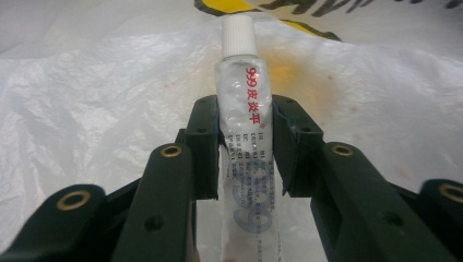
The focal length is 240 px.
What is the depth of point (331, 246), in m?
0.068
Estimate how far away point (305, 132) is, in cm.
7.8
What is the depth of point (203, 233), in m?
0.128
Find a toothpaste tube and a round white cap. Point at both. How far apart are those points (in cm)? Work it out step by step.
Toothpaste tube: pixel (249, 228), depth ≈ 10.0 cm
Round white cap: pixel (238, 37), depth ≈ 10.1 cm
Offset across the image ≈ 8.1 cm
Depth offset = 10.1 - 10.0 = 0.1 cm
Straight-line distance = sqrt(offset across the image^2 + depth offset^2) = sqrt(8.1^2 + 0.1^2) = 8.1 cm
